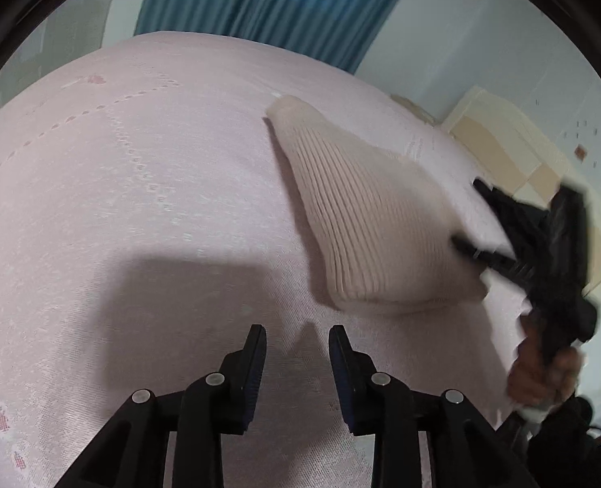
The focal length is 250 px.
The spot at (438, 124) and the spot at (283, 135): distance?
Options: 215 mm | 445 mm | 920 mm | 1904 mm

1904 mm

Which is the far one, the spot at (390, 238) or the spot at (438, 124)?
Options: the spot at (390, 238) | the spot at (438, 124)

the spot at (438, 124)

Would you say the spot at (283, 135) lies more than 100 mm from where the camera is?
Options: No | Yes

Yes

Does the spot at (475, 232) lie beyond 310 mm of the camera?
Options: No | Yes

Yes

